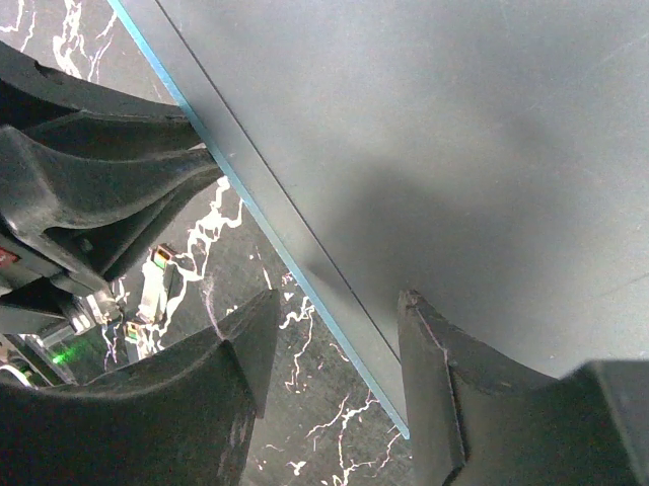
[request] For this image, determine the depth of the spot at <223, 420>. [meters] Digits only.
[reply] 0.09
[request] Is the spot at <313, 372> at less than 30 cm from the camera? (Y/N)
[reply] Y
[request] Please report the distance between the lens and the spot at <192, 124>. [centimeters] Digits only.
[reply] 18
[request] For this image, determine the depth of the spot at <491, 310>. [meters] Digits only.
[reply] 0.14
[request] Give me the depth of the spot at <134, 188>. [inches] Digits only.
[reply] 6
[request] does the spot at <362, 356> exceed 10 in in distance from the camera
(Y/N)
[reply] N
